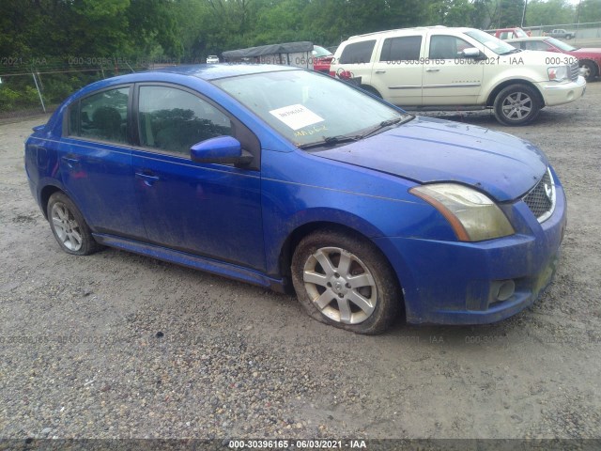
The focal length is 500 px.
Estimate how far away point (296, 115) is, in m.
3.46
